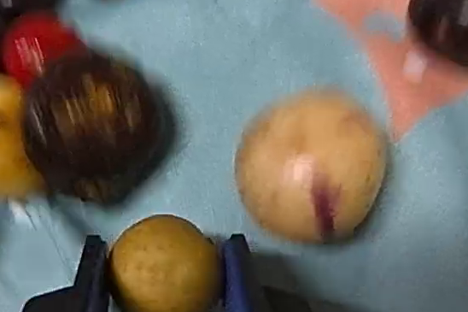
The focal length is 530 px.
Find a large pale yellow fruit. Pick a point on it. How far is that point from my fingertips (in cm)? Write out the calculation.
Where the fingertips would meet: at (173, 264), depth ≈ 12.9 cm
Large pale yellow fruit: at (311, 166), depth ≈ 12.8 cm
Ahead = object depth - fingertip depth = 12.8 - 12.9 = -0.1 cm
Right of the fingertips ≈ 3.4 cm
Down from the fingertips ≈ -2.5 cm
Straight-line distance = √(ahead² + right² + down²) = √((-0.1)² + 3.4² + (-2.5)²) = 4.2 cm
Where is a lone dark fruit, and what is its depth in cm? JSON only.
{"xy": [456, 20], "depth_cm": 13.8}
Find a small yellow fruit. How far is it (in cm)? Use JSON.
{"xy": [166, 281], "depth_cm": 11.0}
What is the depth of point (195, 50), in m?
0.186
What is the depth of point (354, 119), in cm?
13.1
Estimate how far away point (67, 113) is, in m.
0.149
